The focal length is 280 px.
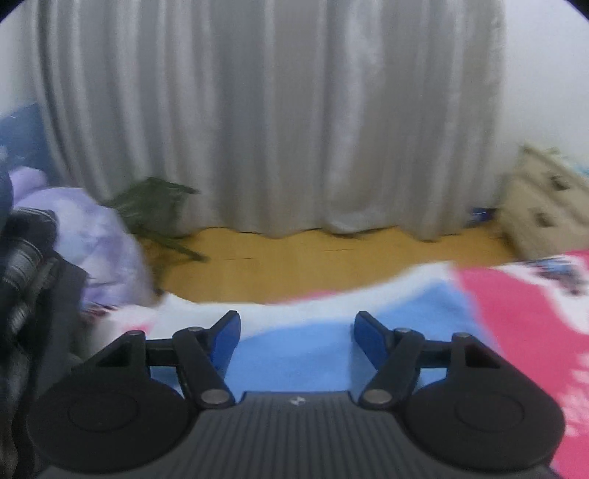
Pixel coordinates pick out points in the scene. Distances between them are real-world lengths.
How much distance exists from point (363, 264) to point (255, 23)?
39.13 inches

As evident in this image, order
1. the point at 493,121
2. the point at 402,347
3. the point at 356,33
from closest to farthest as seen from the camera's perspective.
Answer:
the point at 402,347
the point at 356,33
the point at 493,121

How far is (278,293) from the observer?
910mm

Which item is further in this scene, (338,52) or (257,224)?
(257,224)

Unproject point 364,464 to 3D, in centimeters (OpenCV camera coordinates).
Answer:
(1.3, 4.0, 3.9)

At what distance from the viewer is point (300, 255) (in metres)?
1.063

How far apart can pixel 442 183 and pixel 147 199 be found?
4.001ft

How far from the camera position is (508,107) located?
909 mm

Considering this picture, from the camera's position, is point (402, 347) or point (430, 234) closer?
point (402, 347)

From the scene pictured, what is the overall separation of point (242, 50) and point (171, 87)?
11.62 inches

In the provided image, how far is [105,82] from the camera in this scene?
76.5 cm

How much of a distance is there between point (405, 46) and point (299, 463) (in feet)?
3.932

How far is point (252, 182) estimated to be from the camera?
3.456 ft

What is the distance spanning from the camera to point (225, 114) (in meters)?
0.907

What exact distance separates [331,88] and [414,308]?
96.8cm

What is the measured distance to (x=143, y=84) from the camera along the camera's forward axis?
31.23 inches

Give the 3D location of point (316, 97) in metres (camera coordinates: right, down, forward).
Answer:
(0.066, -0.550, 0.900)

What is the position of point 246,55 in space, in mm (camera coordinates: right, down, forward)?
(-183, -683, 791)

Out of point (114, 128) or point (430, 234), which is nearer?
point (114, 128)

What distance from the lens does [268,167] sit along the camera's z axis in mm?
1008

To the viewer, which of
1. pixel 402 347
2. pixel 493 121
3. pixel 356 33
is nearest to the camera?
pixel 402 347

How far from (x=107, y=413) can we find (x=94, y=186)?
1379mm

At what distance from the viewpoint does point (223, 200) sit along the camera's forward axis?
1099mm
